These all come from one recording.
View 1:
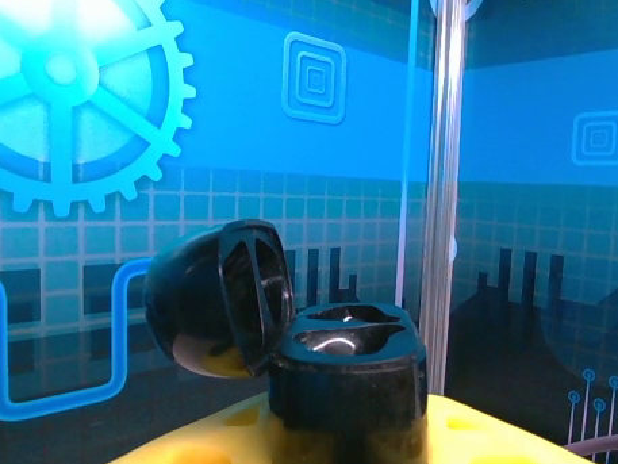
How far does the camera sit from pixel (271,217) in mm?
Estimated at 715mm.

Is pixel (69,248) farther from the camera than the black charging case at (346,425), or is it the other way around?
It would be pixel (69,248).

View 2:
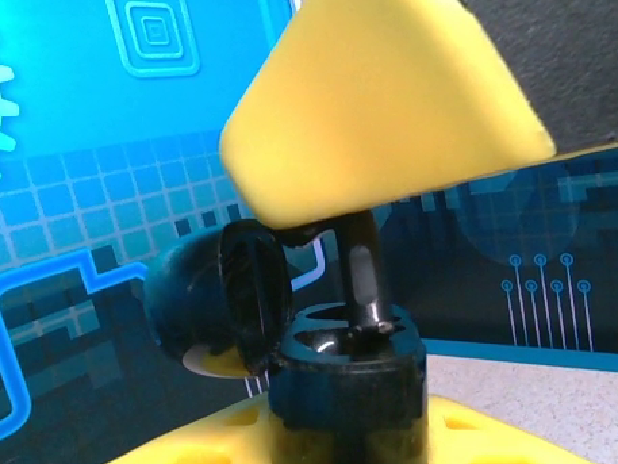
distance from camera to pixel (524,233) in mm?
The depth is 730mm.

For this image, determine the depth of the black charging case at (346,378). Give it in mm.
Close to 60mm.

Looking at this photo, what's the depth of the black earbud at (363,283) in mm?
72mm, roughly.

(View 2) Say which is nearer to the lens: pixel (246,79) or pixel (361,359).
Going with pixel (361,359).

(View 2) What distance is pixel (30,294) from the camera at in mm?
Roughly 558mm.

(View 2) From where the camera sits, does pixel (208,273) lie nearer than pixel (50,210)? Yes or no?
Yes.

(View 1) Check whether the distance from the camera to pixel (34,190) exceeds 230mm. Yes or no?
Yes.

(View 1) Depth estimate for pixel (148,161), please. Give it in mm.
Close to 603mm.

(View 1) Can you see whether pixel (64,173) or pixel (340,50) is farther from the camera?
Pixel (340,50), by depth.

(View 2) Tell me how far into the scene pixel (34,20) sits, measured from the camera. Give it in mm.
About 579mm.

